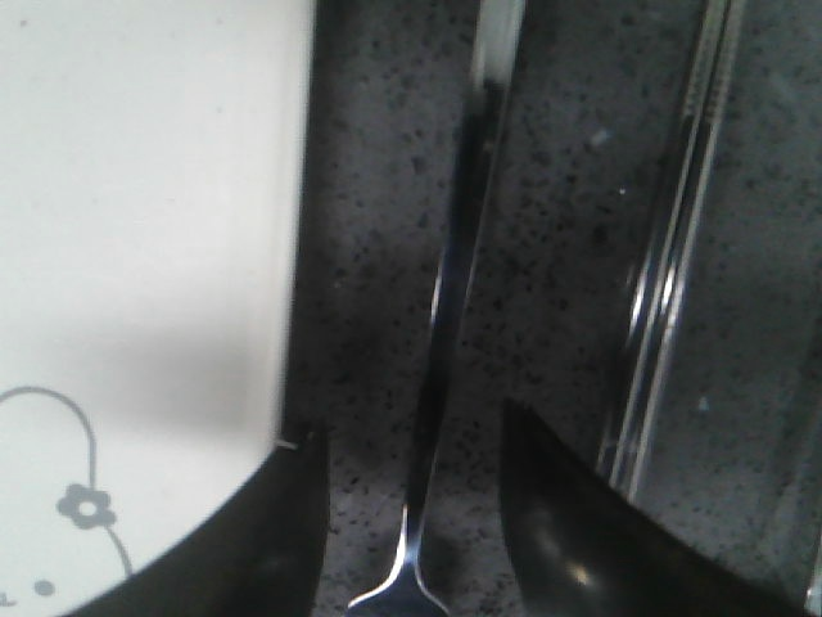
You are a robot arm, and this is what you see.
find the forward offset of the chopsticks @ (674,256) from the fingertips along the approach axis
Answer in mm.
33 mm
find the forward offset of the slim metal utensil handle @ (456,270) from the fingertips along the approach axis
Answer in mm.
29 mm
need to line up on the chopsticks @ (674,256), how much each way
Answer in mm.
Right 54 mm; up 31 mm
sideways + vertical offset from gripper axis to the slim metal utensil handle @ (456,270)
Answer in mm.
Right 7 mm; up 29 mm
